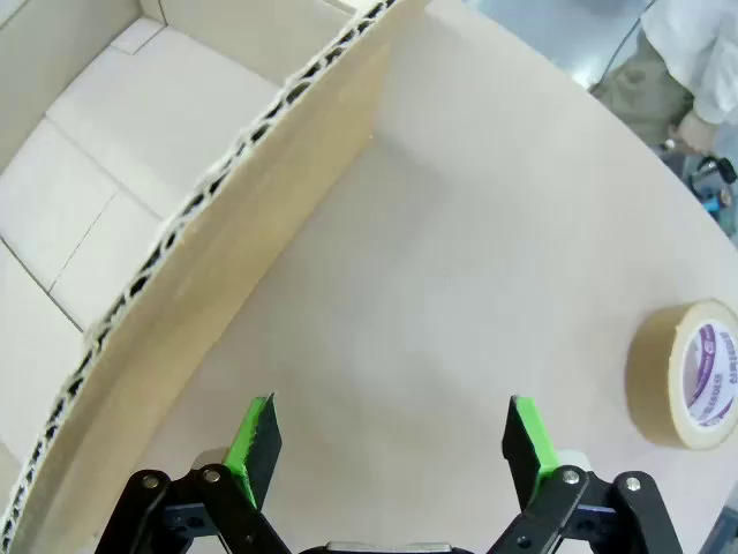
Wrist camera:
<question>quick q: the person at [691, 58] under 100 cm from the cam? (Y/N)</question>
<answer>Y</answer>
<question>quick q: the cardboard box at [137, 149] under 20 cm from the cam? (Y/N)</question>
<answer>N</answer>
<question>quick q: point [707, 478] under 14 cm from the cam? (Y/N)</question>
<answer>N</answer>
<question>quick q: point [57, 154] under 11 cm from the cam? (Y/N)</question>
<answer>N</answer>
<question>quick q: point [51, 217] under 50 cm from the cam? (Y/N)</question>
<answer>Y</answer>
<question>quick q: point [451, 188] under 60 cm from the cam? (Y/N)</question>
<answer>Y</answer>
